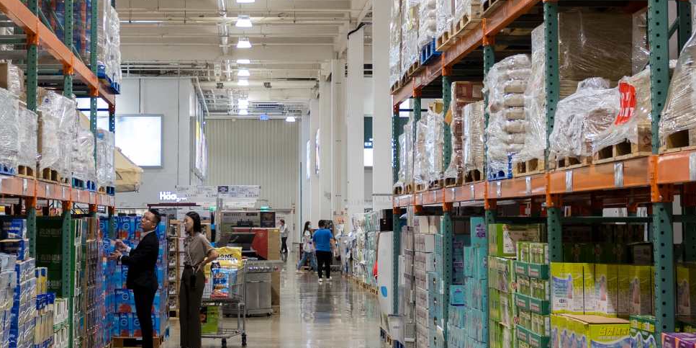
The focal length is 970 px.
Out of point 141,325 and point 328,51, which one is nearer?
point 141,325

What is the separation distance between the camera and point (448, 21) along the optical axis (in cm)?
923

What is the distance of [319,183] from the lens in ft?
119

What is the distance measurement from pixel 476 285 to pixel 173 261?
9032mm

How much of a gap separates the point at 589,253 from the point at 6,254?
4.14m

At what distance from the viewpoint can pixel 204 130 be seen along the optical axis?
146ft

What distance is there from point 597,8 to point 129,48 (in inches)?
916

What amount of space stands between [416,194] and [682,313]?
17.6 ft

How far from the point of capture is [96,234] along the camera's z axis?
35.8ft

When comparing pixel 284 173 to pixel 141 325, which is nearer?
pixel 141 325

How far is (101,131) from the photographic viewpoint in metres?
11.4

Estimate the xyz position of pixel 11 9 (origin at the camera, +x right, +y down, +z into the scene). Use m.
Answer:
(-2.50, -1.23, 6.97)

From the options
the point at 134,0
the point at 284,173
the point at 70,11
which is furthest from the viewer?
the point at 284,173

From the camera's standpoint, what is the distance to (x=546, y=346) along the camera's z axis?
6.62 m

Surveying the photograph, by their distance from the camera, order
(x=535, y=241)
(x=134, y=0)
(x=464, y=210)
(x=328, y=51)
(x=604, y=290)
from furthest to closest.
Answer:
(x=328, y=51)
(x=134, y=0)
(x=464, y=210)
(x=535, y=241)
(x=604, y=290)

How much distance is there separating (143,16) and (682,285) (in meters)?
23.2

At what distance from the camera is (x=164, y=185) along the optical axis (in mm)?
32586

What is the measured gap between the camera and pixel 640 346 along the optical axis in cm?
553

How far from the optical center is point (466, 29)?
8.61 meters

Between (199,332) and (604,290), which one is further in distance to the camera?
(199,332)

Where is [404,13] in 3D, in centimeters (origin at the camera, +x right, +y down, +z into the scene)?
(67, -196, 1200)

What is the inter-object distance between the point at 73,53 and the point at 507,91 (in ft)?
13.9

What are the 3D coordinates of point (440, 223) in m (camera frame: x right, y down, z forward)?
(0.90, 0.49, 9.83)
